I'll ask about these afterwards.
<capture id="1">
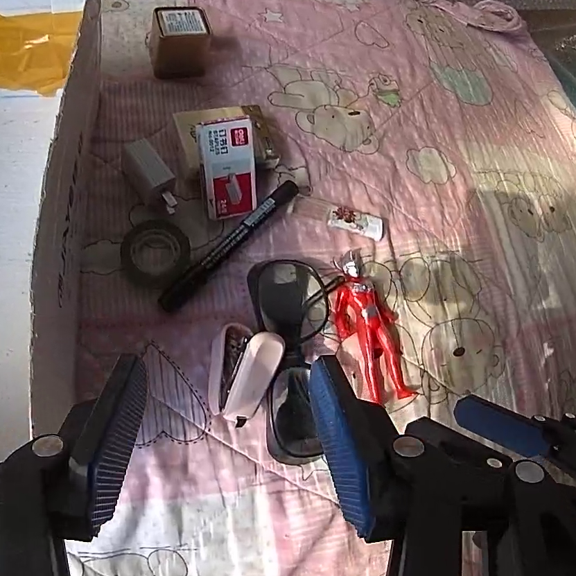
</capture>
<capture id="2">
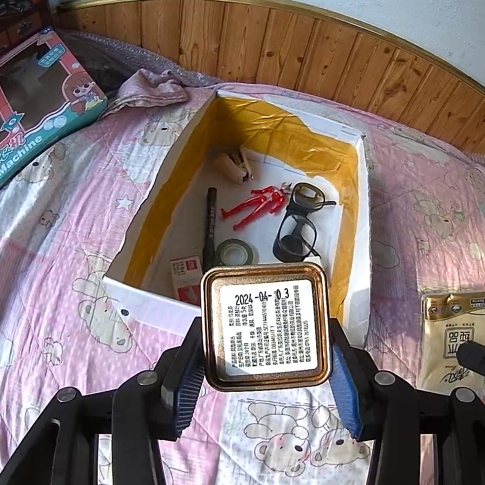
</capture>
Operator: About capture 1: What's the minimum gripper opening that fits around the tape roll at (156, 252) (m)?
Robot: I'd estimate 0.051 m.
